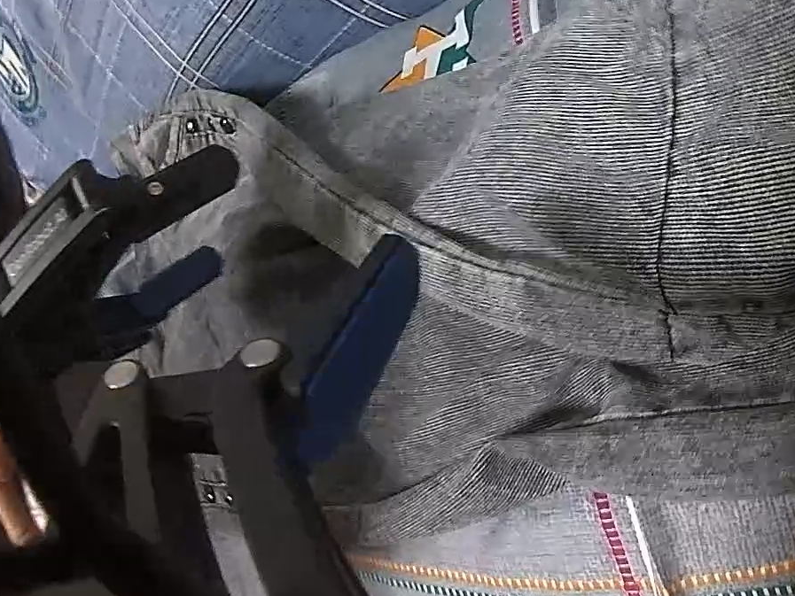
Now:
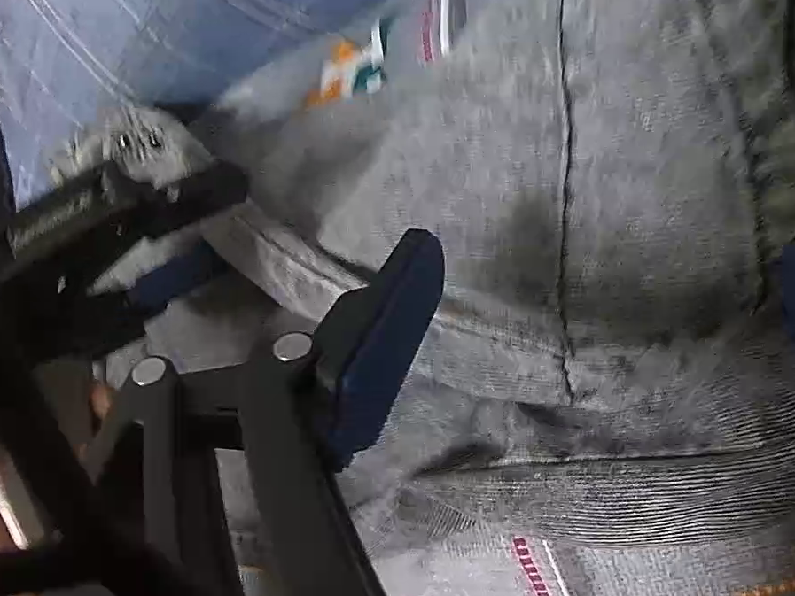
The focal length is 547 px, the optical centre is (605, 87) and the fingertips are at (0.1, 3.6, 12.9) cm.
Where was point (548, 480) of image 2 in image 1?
[645, 432]
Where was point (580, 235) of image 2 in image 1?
[680, 203]
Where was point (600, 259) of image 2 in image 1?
[699, 225]
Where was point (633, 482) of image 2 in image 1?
[731, 430]
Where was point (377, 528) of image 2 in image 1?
[457, 493]
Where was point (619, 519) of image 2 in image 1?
[714, 469]
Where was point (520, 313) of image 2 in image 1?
[619, 276]
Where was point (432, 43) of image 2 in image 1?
[522, 27]
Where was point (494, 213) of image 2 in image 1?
[595, 183]
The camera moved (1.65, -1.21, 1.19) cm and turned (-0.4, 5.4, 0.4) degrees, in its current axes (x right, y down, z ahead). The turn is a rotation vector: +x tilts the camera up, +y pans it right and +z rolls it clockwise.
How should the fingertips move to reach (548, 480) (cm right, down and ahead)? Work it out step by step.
In image 1: (645, 432)
Lens distortion: too large to triangulate
Depth by eye ≈ 13.0 cm
Right of the camera ≈ -1.7 cm
Down from the camera ≈ 11.6 cm
From the fingertips = (right, down, depth) - fingertips = (-1.7, 11.6, 13.0) - (0.1, 3.6, 12.9) = (-1.8, 8.0, 0.1) cm
Would the fingertips close on that exact spot? no
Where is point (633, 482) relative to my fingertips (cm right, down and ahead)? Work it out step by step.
In image 1: (731, 430)
Lens distortion: too large to triangulate
Depth by eye ≈ 12.3 cm
Right of the camera ≈ 0.8 cm
Down from the camera ≈ 11.0 cm
From the fingertips = (right, down, depth) - fingertips = (0.8, 11.0, 12.3) - (0.1, 3.6, 12.9) = (0.7, 7.4, -0.6) cm
Would the fingertips close on that exact spot? no
